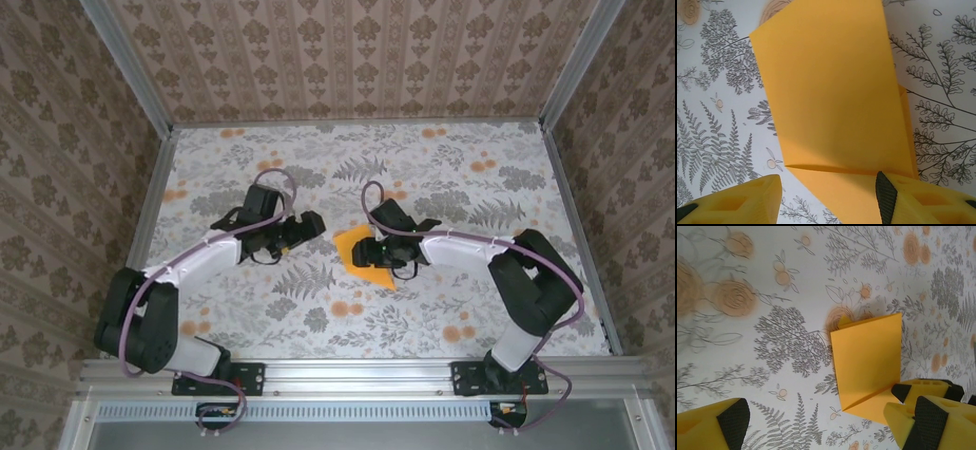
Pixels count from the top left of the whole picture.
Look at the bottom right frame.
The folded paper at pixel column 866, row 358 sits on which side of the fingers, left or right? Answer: Right.
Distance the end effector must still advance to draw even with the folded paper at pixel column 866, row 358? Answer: 11.1 centimetres.
